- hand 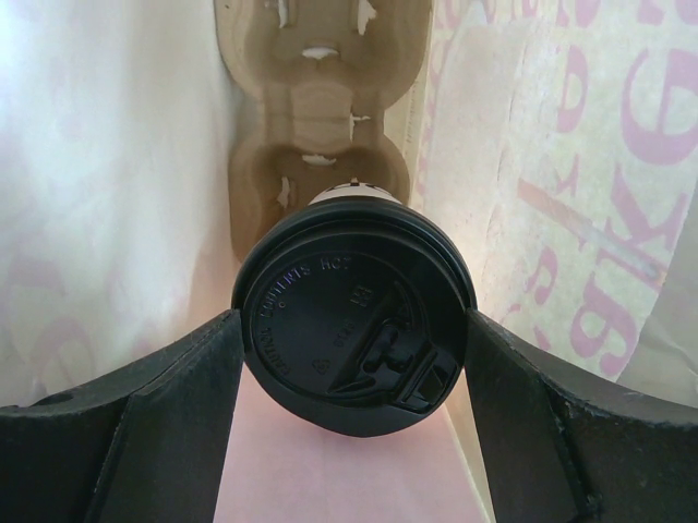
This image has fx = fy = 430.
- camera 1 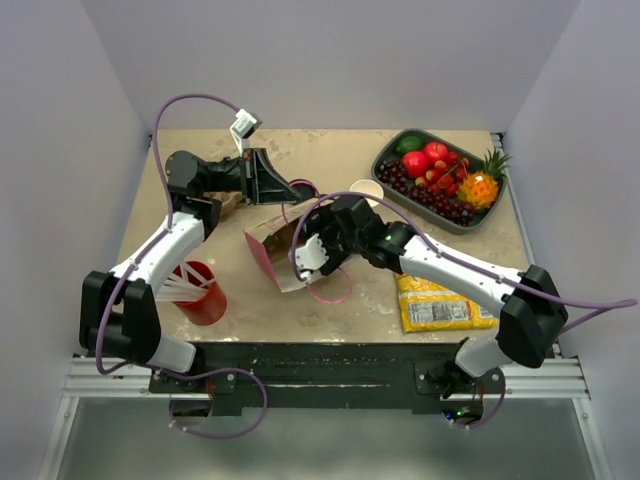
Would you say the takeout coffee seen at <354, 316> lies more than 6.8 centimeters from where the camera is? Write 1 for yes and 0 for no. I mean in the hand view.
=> 1
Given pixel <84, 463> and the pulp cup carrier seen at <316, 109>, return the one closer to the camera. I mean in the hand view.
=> Pixel <84, 463>.
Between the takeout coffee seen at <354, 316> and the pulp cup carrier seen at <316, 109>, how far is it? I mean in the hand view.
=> 13.8 centimeters.
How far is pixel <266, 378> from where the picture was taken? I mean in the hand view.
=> 15.0 centimeters.
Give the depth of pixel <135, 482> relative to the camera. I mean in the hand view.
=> 7.4 centimeters.
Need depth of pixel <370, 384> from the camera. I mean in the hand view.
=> 15.1 centimeters.
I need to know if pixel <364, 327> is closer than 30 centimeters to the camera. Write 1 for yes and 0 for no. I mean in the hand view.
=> 1
